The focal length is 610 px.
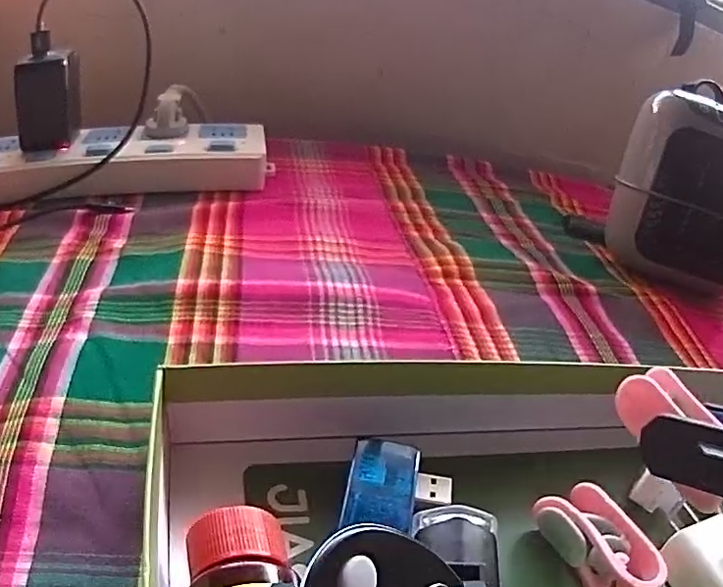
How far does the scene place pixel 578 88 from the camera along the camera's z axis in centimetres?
52.7

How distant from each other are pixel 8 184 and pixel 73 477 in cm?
25.6

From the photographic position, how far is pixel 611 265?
0.402m

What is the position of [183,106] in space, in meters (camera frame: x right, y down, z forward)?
(-0.132, -0.148, 0.434)

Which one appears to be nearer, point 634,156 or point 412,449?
point 412,449

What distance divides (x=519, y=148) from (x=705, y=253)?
0.231 m

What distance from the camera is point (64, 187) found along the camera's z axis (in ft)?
1.167

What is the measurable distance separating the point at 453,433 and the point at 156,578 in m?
0.125

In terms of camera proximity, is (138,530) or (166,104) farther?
(166,104)

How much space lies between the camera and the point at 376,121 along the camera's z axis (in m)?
0.545

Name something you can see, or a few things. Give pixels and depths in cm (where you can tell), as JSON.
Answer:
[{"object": "open box", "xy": [169, 465]}, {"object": "blue USB stick", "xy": [383, 468], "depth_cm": 18.4}, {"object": "power strip", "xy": [80, 155], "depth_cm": 36.6}, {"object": "white plug", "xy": [718, 578], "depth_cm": 15.7}, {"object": "red-capped bottle", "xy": [230, 572], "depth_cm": 13.0}, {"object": "pink clip", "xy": [598, 554], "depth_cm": 16.6}]

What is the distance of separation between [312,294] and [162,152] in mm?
170

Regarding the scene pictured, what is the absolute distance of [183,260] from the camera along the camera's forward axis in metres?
0.303

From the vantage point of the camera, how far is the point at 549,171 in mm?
543

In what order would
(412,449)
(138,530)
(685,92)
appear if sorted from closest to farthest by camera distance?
(138,530) < (412,449) < (685,92)

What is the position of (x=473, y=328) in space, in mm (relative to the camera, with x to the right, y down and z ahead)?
(55, 17, 294)

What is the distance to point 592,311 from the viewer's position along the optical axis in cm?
33.5

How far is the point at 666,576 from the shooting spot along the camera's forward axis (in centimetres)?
15.9
